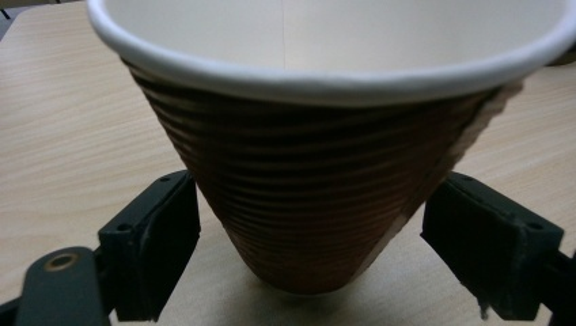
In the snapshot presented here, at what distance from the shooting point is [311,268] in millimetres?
91

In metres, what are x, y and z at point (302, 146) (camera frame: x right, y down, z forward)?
(0.002, -0.003, 0.046)

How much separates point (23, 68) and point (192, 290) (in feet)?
0.857

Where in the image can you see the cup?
(319, 204)

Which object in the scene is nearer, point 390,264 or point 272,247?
point 272,247

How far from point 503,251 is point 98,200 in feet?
0.569

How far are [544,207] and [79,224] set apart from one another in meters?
0.235

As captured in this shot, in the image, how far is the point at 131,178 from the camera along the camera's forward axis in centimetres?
16.5

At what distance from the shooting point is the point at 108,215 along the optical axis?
0.149 metres

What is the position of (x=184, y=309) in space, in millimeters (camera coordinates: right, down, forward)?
(-42, 59, 118)

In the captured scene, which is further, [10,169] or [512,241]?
[10,169]

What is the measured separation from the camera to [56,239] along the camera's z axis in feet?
0.457

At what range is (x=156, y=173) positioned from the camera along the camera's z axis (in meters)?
0.168

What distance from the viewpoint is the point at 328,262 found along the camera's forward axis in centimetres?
8.8

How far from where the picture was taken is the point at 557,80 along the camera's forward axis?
22.7cm

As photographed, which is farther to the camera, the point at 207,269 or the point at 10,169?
the point at 10,169

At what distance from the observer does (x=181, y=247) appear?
0.274 ft

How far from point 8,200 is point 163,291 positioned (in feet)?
0.469
